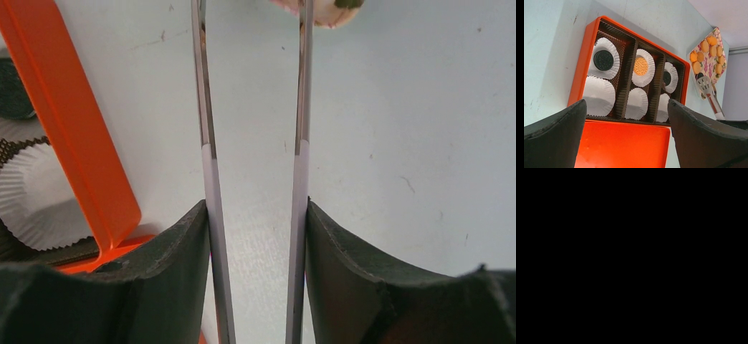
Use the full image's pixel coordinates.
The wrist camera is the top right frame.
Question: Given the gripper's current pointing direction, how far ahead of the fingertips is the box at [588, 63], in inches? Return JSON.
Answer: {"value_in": 4.6}

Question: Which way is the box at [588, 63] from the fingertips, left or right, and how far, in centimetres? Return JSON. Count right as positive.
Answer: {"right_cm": -6.9}

